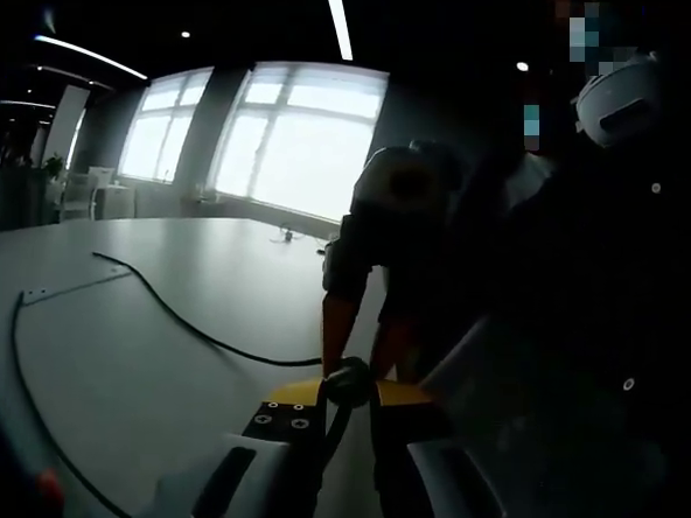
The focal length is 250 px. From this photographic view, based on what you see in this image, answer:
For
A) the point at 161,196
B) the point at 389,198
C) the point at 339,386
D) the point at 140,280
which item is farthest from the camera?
the point at 161,196

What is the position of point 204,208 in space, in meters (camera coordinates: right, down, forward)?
(-1.625, -0.603, 2.498)

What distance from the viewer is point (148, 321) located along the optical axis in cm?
28.2

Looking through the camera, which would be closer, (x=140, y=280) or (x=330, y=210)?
(x=140, y=280)

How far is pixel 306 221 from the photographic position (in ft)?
8.181

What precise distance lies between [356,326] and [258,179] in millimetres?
2505

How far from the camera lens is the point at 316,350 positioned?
0.384 metres

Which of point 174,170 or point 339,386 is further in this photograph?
point 174,170

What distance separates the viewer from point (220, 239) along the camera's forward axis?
0.968 m

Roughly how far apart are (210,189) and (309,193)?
1.313 m

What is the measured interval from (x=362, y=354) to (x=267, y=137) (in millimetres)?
2756

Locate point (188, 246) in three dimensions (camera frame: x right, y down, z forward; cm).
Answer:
(-53.6, -4.7, 72.4)

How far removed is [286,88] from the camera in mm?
2373

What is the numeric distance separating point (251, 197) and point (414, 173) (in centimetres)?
272.9

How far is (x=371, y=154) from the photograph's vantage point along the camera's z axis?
89.93 inches

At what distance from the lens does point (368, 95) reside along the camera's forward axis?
224.8 centimetres

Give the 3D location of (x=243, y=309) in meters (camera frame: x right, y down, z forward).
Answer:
(-0.197, 0.096, 0.440)

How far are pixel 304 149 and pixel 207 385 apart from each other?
2590 mm

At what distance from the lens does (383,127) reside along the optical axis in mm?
2218

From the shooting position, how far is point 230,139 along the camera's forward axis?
2.567m

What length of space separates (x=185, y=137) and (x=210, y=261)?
3163 millimetres

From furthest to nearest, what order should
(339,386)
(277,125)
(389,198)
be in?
(277,125)
(389,198)
(339,386)

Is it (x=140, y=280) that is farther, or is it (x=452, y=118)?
(x=452, y=118)
